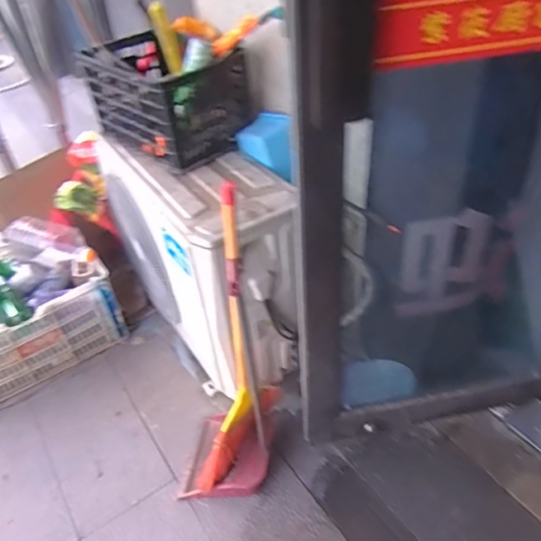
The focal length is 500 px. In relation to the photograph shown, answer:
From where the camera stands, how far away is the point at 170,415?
168.8 cm

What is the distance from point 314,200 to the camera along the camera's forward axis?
1.02 meters

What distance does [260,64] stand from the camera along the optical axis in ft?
5.21

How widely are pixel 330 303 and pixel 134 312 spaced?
111.1cm

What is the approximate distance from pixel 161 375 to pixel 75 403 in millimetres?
308

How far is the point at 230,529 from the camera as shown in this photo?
1.38 metres

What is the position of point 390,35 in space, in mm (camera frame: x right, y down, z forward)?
(199, -390, 835)

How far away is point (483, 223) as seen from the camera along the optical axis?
1150 mm

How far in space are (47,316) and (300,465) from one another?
977mm

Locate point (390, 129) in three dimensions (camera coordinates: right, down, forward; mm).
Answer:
(429, -506, 1803)

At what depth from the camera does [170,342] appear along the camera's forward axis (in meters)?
1.92

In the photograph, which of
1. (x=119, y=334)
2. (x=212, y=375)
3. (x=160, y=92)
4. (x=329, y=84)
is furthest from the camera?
(x=119, y=334)

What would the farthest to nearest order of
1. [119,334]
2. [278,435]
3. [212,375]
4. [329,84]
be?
1. [119,334]
2. [212,375]
3. [278,435]
4. [329,84]

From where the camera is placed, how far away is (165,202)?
144.6 centimetres

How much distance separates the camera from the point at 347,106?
87.3cm

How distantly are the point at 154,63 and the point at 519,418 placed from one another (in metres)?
1.74

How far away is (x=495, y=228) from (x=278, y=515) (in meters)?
0.96

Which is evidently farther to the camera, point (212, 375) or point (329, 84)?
point (212, 375)

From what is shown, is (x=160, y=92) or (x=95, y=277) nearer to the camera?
(x=160, y=92)

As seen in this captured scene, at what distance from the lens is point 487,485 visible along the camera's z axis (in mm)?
1453

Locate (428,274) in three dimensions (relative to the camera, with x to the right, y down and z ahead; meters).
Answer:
(0.383, 0.009, 1.214)

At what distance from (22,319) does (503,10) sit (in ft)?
5.25

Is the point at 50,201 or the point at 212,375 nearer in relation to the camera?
the point at 212,375
